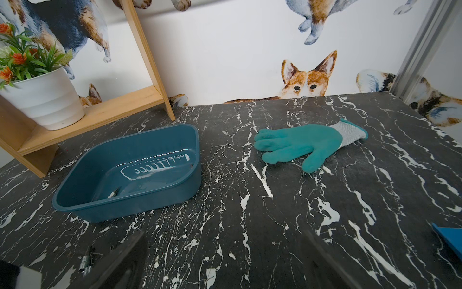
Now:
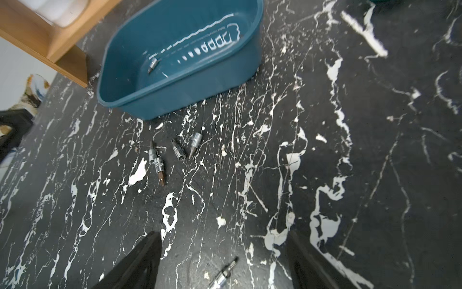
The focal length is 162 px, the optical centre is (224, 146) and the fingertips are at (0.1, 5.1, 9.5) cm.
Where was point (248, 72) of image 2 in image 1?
[190, 193]
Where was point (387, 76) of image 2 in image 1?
[272, 211]
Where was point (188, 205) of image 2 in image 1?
out of view
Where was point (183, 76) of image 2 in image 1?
[137, 195]
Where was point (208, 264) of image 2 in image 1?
out of view
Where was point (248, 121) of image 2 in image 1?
[183, 234]
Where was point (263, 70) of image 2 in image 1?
[201, 192]
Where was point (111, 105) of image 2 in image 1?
[63, 209]
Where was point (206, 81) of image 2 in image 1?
[155, 199]
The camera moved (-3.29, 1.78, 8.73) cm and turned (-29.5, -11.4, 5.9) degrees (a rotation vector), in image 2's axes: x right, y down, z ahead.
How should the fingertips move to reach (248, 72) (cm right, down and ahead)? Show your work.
In image 1: (190, 193)
Lens distortion: small, but non-square pixels can throw off triangulation
Depth by eye ≈ 20.5 cm
Right of the camera ≈ 3.1 cm
Down from the camera ≈ -8.7 cm
From the fingertips = (right, down, depth) − fingertips = (3.1, -8.7, 20.5) − (0.1, 5.1, 9.5) = (3.0, -13.8, 11.0) cm
Between the fingers? no
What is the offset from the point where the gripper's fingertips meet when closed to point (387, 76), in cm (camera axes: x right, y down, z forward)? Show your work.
In image 1: (272, 211)
Lens distortion: small
With the camera's turn undone = (272, 211) rotated by (29.5, 11.4, -5.9) degrees = (308, 119)
Parallax in x = 308 − 387 = -79 px
Pixels from centre = 308 − 224 = 84 px
Depth = (focal length × move right − pixels from centre × move ahead) ÷ parallax = (162 × (-3.29) − 84 × 8.73) ÷ (-79) = (-532.98 − 733.32) ÷ (-79) = -1266.3 ÷ (-79) = 16.0 cm
Right of the camera ≈ 16.3 cm
Down from the camera ≈ -6.5 cm
From the fingertips = (right, down, depth) − fingertips = (16.3, -6.5, 16.0) − (0.1, 5.1, 9.5) = (16.2, -11.6, 6.5) cm
Between the fingers? no
